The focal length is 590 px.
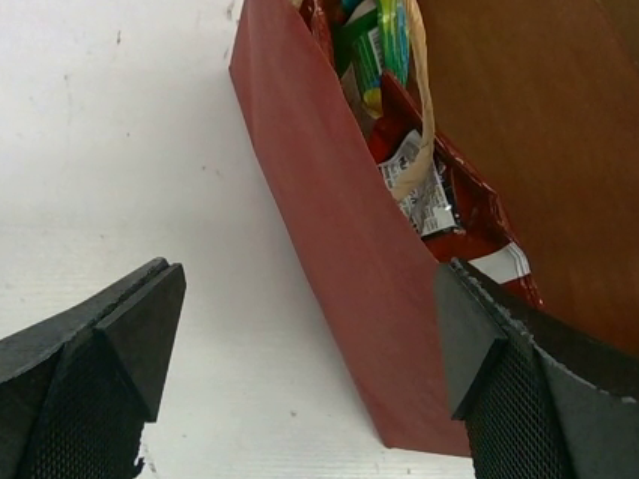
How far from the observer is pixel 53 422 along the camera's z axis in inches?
3.43

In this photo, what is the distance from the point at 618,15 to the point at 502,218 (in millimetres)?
137

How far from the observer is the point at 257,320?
42.5 cm

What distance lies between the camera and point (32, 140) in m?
0.421

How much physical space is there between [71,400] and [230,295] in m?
0.334

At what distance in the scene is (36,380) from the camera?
8.3 cm

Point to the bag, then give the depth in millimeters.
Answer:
(370, 304), 257 millimeters

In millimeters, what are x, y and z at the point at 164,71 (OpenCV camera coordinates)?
(-121, -132, 455)

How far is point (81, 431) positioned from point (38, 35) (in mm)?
429

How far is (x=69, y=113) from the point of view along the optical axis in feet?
1.415

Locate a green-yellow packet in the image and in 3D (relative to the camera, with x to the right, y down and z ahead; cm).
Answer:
[373,24], at (3.4, -13.6, 36.3)

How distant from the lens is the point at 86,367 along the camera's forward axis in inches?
3.89

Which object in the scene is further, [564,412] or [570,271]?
[570,271]

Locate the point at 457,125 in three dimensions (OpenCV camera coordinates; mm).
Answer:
(100, -83, 416)

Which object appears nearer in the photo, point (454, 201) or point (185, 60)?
point (454, 201)

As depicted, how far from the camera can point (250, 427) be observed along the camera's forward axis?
0.407 m

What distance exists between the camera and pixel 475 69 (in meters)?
0.385

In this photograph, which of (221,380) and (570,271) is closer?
(570,271)

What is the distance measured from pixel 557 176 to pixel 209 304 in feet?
0.810
